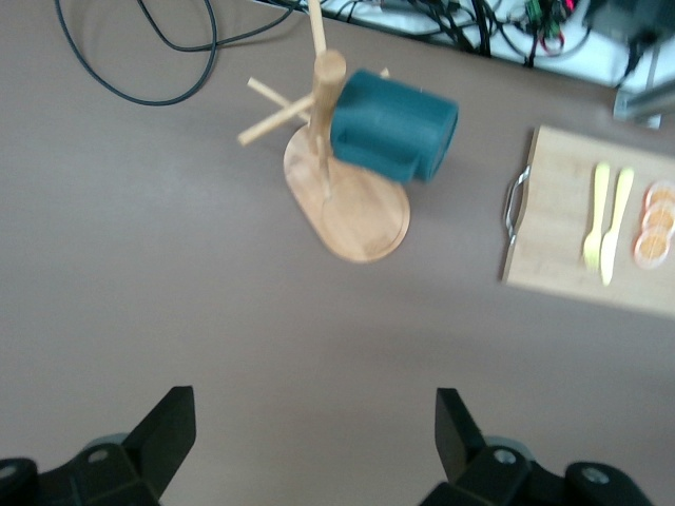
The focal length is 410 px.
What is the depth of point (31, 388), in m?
0.57
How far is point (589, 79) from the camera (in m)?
0.63
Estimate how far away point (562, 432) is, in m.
0.65
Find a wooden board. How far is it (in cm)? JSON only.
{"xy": [544, 263], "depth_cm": 61.8}
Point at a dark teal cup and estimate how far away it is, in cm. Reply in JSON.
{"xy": [392, 129], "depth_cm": 33.5}
